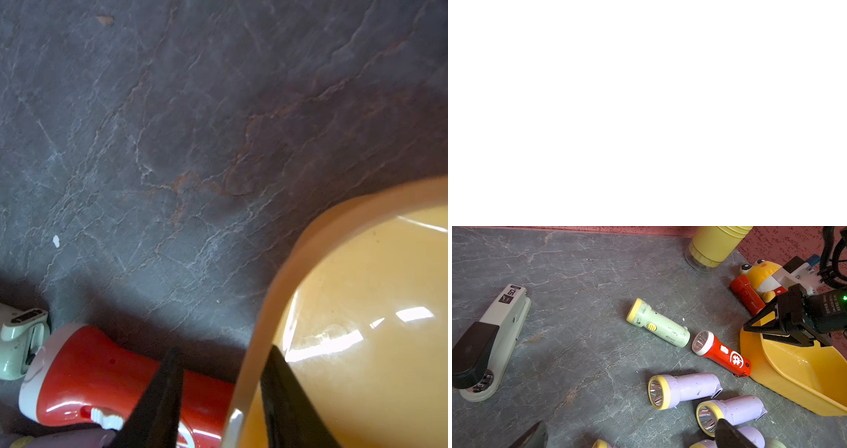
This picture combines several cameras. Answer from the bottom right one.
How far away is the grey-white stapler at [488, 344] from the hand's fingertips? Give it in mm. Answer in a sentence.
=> The distance from the fingertips to the grey-white stapler at [488, 344] is 183mm.
